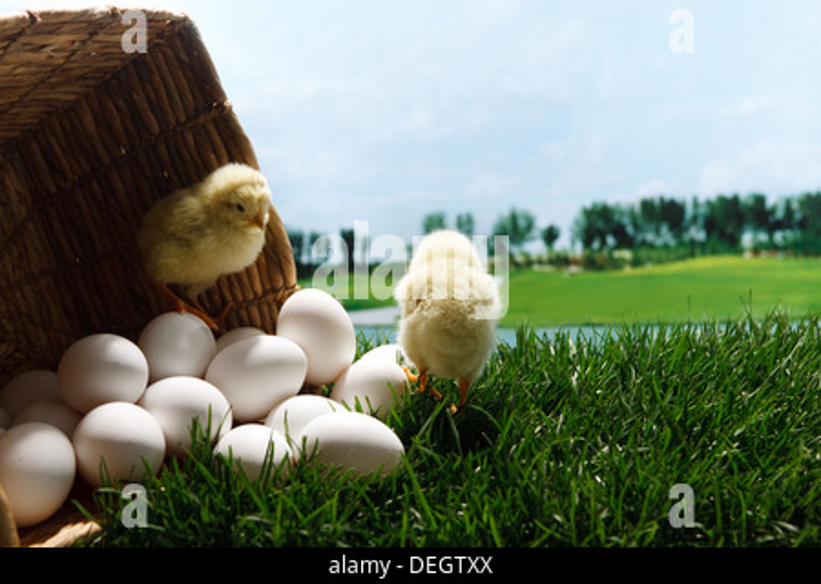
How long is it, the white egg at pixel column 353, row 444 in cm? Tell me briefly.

Around 6 cm, longest side.

